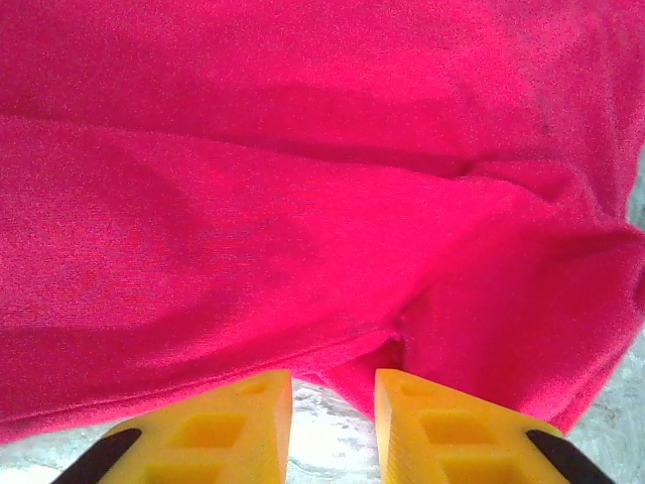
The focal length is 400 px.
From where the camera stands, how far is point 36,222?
112mm

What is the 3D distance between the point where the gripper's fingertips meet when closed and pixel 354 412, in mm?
90

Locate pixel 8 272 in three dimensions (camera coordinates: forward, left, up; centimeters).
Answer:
(11.1, 9.0, -0.9)

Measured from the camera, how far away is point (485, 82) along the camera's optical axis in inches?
7.58

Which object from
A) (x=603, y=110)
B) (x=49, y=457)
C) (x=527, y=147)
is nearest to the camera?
(x=49, y=457)

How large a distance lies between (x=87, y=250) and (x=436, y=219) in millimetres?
134

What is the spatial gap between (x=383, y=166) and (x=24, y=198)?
11.9cm

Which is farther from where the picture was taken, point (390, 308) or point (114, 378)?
point (390, 308)

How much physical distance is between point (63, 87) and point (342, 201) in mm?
97

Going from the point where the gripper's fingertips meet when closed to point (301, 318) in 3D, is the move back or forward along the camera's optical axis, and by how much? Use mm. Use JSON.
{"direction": "forward", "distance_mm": 57}

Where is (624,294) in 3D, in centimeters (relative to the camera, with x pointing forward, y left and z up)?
(16.0, -12.2, -2.1)

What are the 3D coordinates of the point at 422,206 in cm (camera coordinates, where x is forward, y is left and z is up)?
(17.1, -4.1, 1.6)

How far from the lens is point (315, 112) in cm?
15.5

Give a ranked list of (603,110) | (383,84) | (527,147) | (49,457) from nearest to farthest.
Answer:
(49,457), (383,84), (527,147), (603,110)

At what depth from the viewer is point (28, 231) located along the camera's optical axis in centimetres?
11.2

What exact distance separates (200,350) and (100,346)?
0.100 ft

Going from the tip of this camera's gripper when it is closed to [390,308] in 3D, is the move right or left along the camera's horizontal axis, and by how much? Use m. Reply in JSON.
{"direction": "right", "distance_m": 0.026}

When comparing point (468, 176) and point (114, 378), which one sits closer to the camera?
point (114, 378)

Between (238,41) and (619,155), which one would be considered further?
(619,155)

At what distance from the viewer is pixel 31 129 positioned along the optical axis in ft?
0.362

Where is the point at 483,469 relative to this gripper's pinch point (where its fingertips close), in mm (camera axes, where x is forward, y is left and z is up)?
(-35, -22, 2)

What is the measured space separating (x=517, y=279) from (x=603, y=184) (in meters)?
0.108

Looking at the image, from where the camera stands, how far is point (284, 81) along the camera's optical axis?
0.148 meters

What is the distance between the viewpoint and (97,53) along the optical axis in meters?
0.120

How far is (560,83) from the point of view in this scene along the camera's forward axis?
0.711 feet

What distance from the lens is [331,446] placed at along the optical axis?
169 millimetres
